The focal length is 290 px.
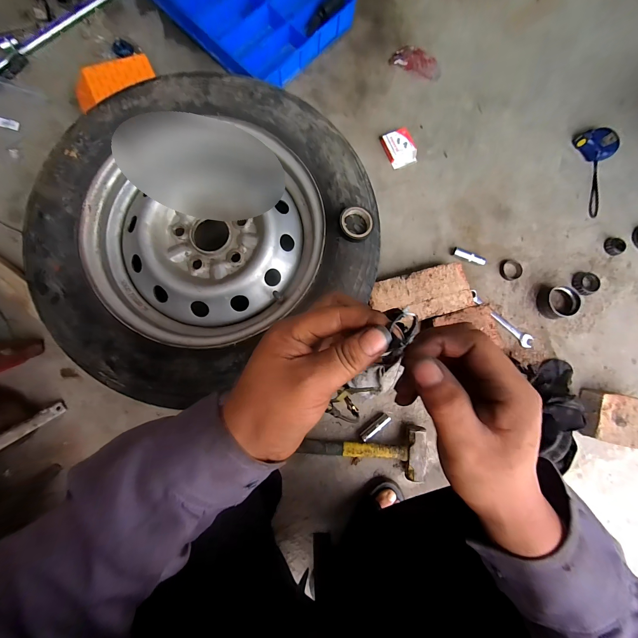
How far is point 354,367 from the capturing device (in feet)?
0.60

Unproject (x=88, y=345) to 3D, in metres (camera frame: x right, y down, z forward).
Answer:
(-0.367, 0.042, 0.455)

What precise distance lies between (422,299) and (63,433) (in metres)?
0.83

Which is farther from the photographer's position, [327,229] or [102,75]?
[102,75]

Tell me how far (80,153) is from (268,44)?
532mm

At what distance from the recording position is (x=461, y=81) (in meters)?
0.75

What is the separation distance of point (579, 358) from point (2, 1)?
5.506 feet

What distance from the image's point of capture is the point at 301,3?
708mm

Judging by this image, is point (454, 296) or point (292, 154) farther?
point (454, 296)

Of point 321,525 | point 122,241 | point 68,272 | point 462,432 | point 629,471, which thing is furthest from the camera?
point 629,471

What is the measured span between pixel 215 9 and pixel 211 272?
70.1cm

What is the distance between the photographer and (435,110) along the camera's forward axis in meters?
0.74

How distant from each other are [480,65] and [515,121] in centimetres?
17.8

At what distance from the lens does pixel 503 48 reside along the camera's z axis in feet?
2.48

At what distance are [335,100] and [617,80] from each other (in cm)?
77.3

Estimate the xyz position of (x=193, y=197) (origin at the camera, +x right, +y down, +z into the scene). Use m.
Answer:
(-0.230, -0.224, 0.524)

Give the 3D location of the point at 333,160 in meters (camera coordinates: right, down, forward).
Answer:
(0.025, -0.275, 0.496)

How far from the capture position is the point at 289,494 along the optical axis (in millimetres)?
629

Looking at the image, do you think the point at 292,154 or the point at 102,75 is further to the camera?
the point at 102,75

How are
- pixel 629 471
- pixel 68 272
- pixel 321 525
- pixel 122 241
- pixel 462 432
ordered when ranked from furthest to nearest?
pixel 629 471
pixel 321 525
pixel 122 241
pixel 68 272
pixel 462 432

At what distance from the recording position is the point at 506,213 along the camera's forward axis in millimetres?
737

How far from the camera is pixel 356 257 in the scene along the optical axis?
480 mm

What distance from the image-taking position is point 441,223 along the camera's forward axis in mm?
707
